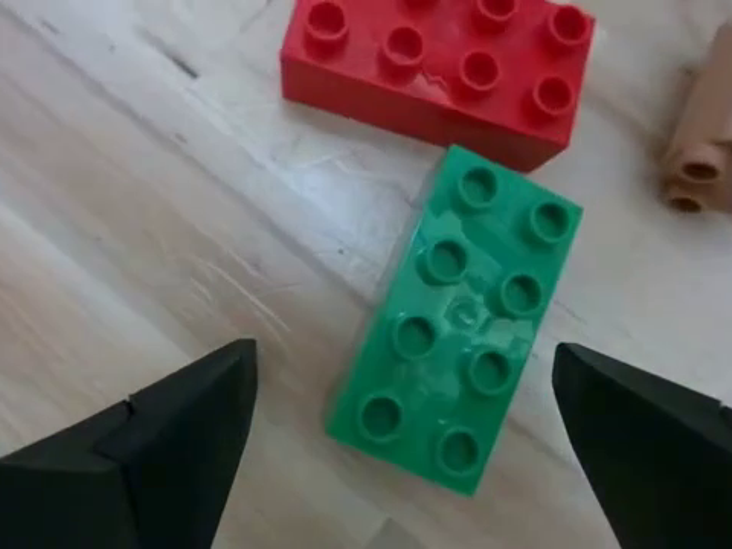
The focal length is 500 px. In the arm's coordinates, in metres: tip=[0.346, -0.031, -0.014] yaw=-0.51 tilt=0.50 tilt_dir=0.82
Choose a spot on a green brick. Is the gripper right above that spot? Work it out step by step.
Green brick: pixel (461, 343)
Going straight down, the gripper lands at: (408, 360)
Offset right in the image ~ 0.006 m
Offset up in the image ~ 0.004 m
Image right, in the arm's axes = (cos(yaw), sin(yaw)) = (cos(-0.51), sin(-0.51)) = (0.873, -0.488)
Image up, in the arm's axes = (-sin(yaw), cos(yaw)) = (0.488, 0.873)
Move = offset right * image right + offset up * image up = 0.006 * (0.873, -0.488) + 0.004 * (0.488, 0.873) = (0.007, 0.001) m
Target = tip + move = (0.346, -0.031) + (0.007, 0.001) = (0.353, -0.030) m
Length of the move = sqrt(0.007**2 + 0.001**2) = 0.007 m
Lined up (within 0.02 m)? 0.007 < 0.02, so yes
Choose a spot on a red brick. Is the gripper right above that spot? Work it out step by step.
Red brick: pixel (438, 70)
Going straight down, the gripper lands at: (408, 360)
Offset right in the image ~ 0.001 m
Offset up in the image ~ 0.056 m
Image right, in the arm's axes = (cos(yaw), sin(yaw)) = (cos(-0.51), sin(-0.51)) = (0.873, -0.488)
Image up, in the arm's axes = (-sin(yaw), cos(yaw)) = (0.488, 0.873)
Move = offset right * image right + offset up * image up = 0.001 * (0.873, -0.488) + 0.056 * (0.488, 0.873) = (0.028, 0.048) m
Target = tip + move = (0.346, -0.031) + (0.028, 0.048) = (0.374, 0.017) m
Length of the move = sqrt(0.028**2 + 0.048**2) = 0.056 m
Lined up (within 0.02 m)? 0.056 >= 0.02, so no
